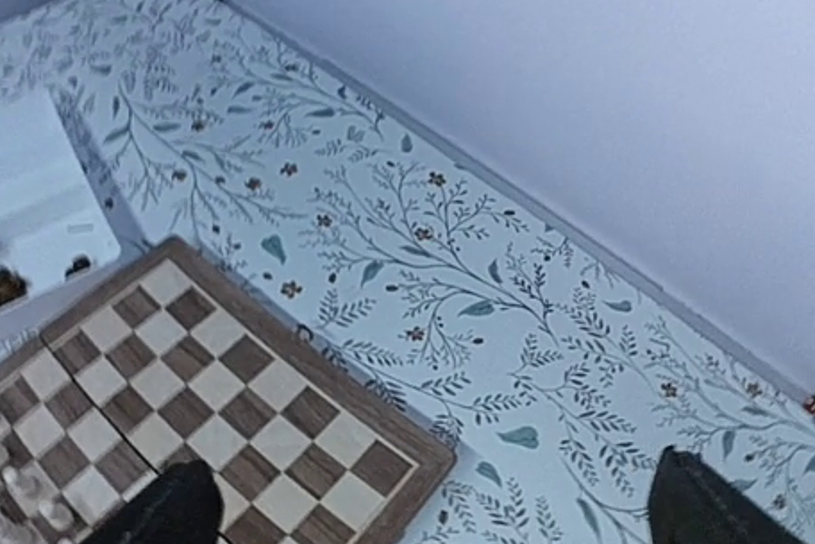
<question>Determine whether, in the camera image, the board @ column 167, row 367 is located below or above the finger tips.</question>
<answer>Above</answer>
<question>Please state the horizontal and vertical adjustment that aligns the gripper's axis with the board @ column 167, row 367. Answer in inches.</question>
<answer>Left by 7.1 inches, down by 7.7 inches</answer>
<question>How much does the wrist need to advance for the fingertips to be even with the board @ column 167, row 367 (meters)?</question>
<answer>About 0.237 meters</answer>
